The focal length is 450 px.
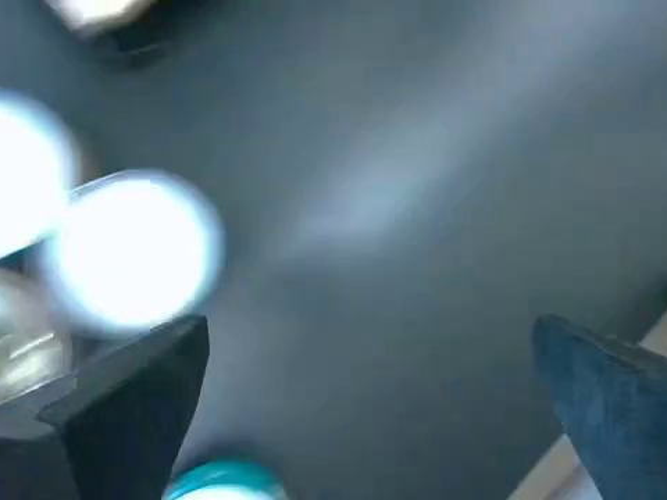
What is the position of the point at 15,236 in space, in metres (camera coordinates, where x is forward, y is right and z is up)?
(0.237, -0.169, 0.007)

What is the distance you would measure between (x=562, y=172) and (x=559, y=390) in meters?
0.264

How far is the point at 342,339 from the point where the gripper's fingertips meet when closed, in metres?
0.196

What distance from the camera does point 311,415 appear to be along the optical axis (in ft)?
0.987

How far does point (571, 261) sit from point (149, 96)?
1.006 ft

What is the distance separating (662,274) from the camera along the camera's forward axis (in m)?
0.336

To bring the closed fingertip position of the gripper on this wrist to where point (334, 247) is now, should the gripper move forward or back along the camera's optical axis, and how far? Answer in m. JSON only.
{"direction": "forward", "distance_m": 0.187}

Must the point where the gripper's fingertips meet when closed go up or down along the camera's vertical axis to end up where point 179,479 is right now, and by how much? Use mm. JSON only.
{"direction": "down", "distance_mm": 121}

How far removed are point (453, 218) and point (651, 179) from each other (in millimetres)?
157

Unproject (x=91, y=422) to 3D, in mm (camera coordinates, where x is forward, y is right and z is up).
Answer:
(62, -34, -24)

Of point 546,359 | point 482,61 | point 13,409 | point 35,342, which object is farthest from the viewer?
point 482,61

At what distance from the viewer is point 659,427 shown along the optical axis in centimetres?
7.1

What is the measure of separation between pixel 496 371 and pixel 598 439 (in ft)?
0.819

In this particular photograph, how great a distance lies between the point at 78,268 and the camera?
0.258 meters

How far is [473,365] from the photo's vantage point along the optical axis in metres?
0.317

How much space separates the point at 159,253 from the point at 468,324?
21.0 centimetres

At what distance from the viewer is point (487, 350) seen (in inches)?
12.50

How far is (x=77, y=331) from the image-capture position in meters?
0.266

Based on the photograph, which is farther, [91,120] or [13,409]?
[91,120]

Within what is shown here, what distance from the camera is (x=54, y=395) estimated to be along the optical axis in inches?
2.56

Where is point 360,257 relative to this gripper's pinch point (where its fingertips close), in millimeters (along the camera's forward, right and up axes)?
(191, 8, 15)

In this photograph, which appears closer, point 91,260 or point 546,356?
point 546,356

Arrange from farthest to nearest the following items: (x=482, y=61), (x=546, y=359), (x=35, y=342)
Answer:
(x=482, y=61) → (x=35, y=342) → (x=546, y=359)

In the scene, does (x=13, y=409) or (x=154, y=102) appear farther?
(x=154, y=102)

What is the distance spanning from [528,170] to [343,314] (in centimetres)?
16.4

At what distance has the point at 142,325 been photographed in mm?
271

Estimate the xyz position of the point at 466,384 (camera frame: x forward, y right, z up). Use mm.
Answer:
(317, 94, -95)
